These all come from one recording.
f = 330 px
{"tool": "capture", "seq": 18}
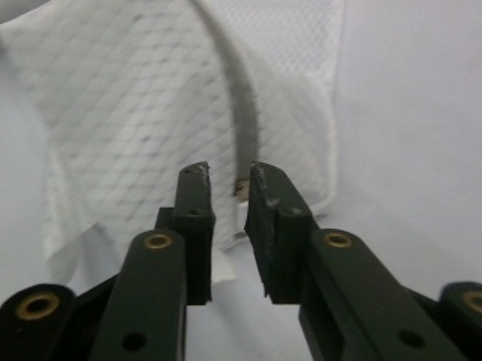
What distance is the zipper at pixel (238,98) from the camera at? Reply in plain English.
Around 13.1 cm.
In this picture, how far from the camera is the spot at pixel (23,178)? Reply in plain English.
It's 22.8 cm away.
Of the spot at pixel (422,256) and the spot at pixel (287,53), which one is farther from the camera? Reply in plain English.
The spot at pixel (287,53), by depth.
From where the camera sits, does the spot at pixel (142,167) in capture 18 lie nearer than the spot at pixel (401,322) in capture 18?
No.
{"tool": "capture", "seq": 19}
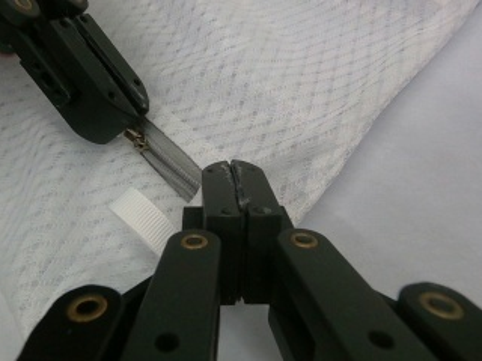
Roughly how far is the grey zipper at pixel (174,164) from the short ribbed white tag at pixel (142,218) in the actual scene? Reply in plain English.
~2.5 cm
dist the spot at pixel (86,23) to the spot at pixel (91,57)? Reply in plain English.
2.0 cm
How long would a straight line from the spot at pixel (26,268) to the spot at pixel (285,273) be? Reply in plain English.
That's roughly 8.2 cm.
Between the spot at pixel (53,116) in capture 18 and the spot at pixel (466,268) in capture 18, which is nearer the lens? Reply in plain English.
The spot at pixel (53,116) in capture 18 is the nearer one.
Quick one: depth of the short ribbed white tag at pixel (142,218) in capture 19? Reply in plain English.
It's roughly 10.0 cm from the lens.
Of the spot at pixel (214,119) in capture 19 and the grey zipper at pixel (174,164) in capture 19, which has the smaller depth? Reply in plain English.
It looks like the grey zipper at pixel (174,164) in capture 19 is nearer.
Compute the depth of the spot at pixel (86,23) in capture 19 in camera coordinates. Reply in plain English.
The spot at pixel (86,23) in capture 19 sits about 12.0 cm away.
